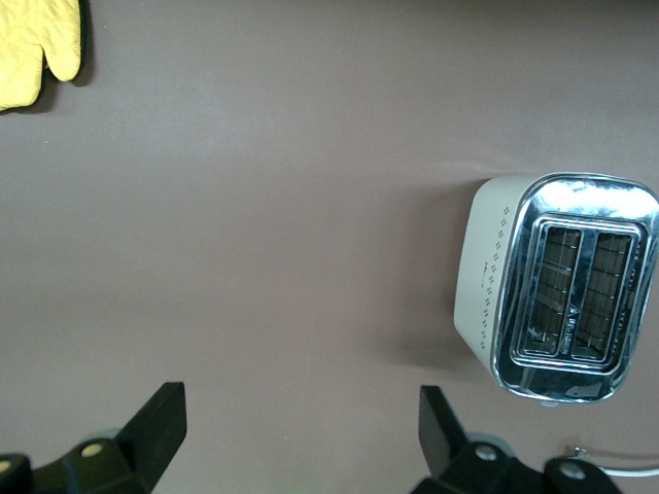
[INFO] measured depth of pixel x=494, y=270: 448 millimeters
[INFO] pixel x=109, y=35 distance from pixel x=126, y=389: 540 millimeters
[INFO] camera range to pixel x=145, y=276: 614 millimeters
